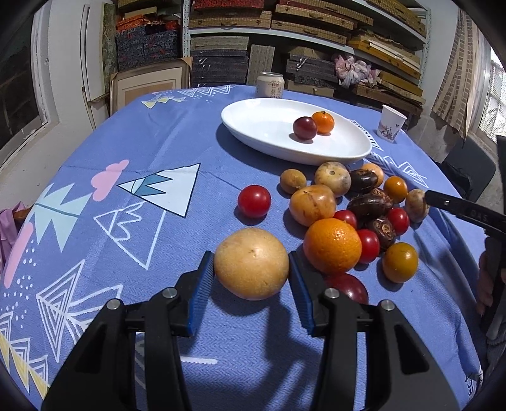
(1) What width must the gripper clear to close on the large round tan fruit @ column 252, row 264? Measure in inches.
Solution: 1.7 in.
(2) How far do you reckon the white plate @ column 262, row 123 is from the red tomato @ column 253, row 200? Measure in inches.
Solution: 8.5 in.
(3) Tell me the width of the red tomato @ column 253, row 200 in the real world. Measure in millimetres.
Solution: 30 mm.
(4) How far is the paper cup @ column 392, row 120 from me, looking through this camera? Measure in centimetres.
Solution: 33.8 cm.
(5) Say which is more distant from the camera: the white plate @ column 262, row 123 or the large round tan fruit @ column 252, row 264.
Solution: The white plate.
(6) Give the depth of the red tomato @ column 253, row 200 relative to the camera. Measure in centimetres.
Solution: 17.0 cm.
